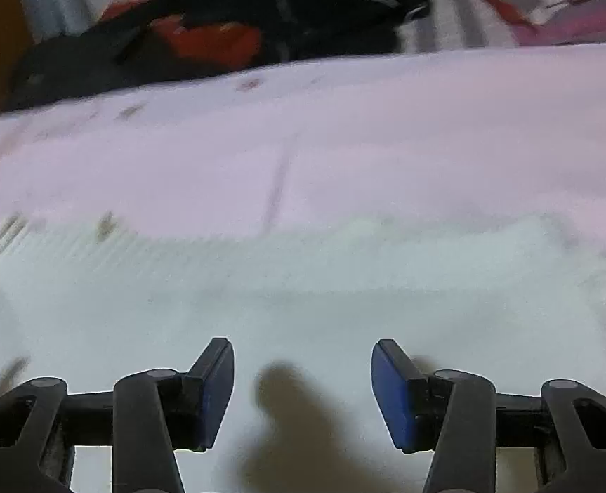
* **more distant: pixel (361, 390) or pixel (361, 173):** pixel (361, 173)
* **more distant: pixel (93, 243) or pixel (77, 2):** pixel (77, 2)
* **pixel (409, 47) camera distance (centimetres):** 102.1
